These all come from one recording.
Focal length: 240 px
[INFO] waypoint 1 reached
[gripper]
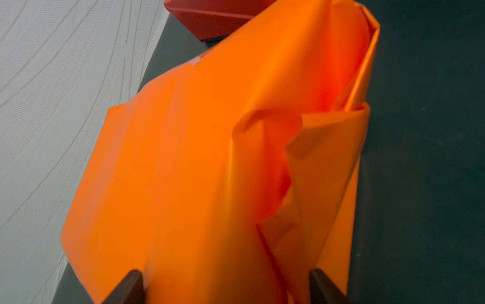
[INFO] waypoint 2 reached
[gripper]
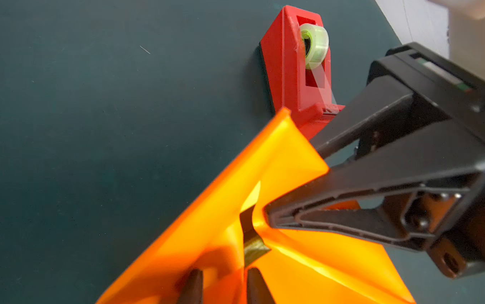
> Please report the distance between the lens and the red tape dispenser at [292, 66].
Maybe 29.1cm.
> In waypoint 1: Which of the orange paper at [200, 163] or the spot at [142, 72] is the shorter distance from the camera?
The closer one is the orange paper at [200, 163].
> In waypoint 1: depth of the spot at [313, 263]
It's about 8.5cm away.
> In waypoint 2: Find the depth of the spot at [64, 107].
It's about 20.9cm away.
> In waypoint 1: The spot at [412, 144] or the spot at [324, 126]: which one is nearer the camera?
The closer one is the spot at [324, 126].
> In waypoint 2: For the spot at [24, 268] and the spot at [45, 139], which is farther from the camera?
The spot at [45, 139] is deeper.
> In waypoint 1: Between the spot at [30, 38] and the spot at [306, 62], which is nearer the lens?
That would be the spot at [306, 62].
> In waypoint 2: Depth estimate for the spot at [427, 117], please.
11.2cm, roughly.
